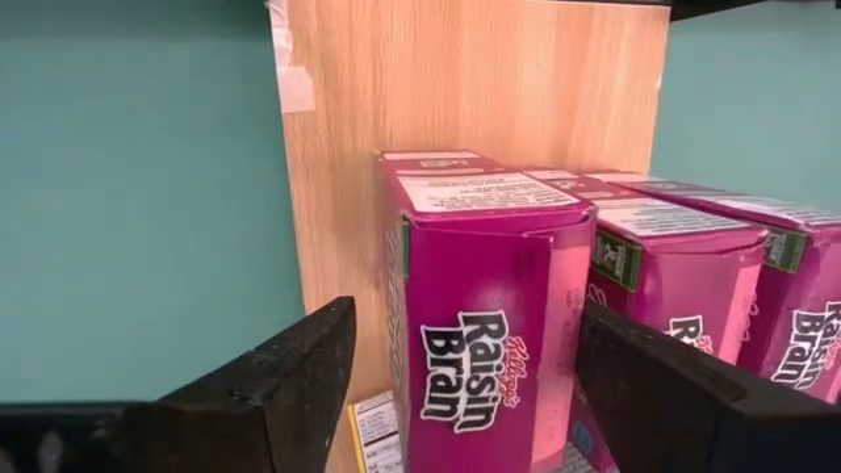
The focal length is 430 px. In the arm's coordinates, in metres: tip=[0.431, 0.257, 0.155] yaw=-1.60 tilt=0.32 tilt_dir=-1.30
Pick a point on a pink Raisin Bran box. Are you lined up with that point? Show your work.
Pink Raisin Bran box: at (489, 234)
Where the gripper would land: (463, 314)
Gap right in the image ≈ -0.003 m
Gap up in the image ≈ 0.025 m
Image right, in the arm's axes = (cos(yaw), sin(yaw)) = (cos(-1.60), sin(-1.60)) = (-0.029, -1.000)
Image up, in the arm's axes = (-sin(yaw), cos(yaw)) = (1.000, -0.029)
Move = gap right × image right + gap up × image up = -0.003 × (-0.029, -1.000) + 0.025 × (1.000, -0.029) = (0.025, 0.002) m
New position = tip + move = (0.431, 0.257) + (0.025, 0.002) = (0.456, 0.259) m
Length of the move = √(0.025² + 0.002²) = 0.025 m
Lined up (within 0.02 m)? 0.025 ≥ 0.02, so no
